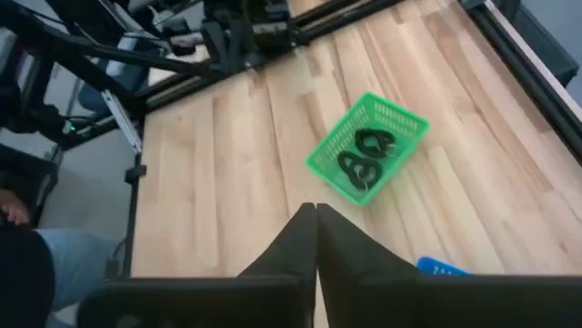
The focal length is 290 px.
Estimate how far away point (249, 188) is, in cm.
53.7
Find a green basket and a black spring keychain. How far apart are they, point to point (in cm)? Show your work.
Green basket: at (375, 114), depth ≈ 47.8 cm
Black spring keychain: at (362, 169), depth ≈ 46.3 cm
Offset in the image plane ≈ 9.2 cm
Depth offset = 47.8 - 46.3 = 1.5 cm
Straight-line distance = √(offset in the image plane² + depth offset²) = √(9.2² + 1.5²) = 9.3 cm
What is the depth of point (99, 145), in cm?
215.5
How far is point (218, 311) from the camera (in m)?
0.035
